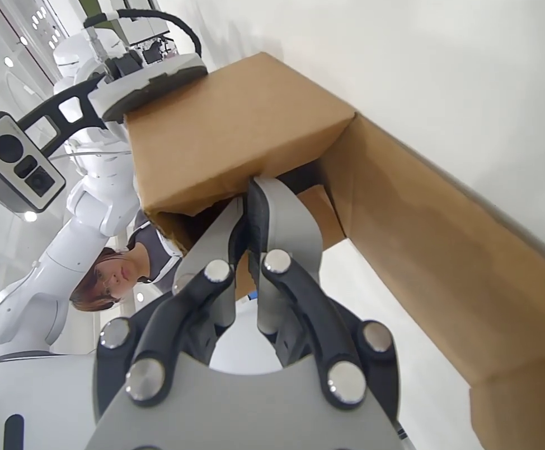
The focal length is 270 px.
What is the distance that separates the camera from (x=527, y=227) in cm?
5.5

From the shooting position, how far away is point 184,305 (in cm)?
7.4

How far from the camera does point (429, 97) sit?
60 mm

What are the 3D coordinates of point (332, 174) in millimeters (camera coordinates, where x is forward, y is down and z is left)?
(134, -26, -29)

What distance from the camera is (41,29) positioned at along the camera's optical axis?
5.039 meters

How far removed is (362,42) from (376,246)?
0.086 m

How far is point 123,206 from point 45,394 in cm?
30.3

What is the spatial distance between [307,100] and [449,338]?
109 mm

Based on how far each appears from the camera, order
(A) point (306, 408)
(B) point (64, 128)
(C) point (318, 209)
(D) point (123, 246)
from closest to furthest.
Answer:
(A) point (306, 408) → (C) point (318, 209) → (B) point (64, 128) → (D) point (123, 246)

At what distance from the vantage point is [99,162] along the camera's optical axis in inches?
13.42

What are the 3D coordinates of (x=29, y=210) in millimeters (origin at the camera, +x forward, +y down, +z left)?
(170, -9, 170)

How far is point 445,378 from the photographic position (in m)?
0.131

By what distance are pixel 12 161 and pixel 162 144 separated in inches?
4.95

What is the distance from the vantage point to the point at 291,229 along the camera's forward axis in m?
0.089

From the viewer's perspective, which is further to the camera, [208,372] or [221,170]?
[221,170]

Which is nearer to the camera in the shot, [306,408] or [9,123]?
[306,408]

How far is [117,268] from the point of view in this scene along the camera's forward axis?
83.3 centimetres

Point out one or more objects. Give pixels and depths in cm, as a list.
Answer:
- carton (238, 134): 10.5 cm
- counter (410, 23): 5.3 cm
